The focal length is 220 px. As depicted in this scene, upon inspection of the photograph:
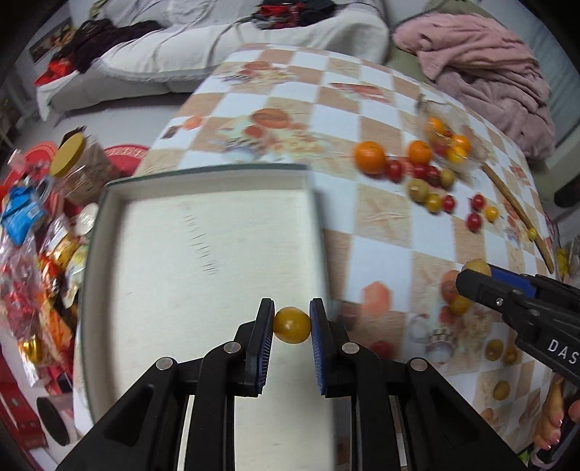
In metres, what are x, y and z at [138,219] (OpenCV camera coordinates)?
(-0.157, -0.029, 0.189)

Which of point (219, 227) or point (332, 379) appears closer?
point (332, 379)

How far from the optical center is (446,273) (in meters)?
0.199

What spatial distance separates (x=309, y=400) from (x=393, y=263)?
145 millimetres

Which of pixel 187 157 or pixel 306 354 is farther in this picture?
pixel 187 157

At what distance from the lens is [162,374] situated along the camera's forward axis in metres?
0.056

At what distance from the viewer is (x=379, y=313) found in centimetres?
18.2

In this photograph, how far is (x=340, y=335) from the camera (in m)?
0.091

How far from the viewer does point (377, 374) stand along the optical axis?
6.2 centimetres

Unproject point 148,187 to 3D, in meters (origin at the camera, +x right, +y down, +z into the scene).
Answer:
(-0.144, -0.060, 0.185)

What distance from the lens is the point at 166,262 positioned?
17.7cm

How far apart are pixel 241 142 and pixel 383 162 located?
0.159m

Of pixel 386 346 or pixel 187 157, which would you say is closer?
pixel 386 346

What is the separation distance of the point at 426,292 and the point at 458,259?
6.7cm

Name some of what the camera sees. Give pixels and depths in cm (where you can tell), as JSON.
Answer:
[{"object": "small round yellow tomato", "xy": [292, 325], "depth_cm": 11.2}, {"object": "grey-white sofa", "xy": [225, 47]}]

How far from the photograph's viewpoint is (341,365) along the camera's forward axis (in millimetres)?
73

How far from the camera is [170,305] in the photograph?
6.50 inches

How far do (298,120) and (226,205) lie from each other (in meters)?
0.151
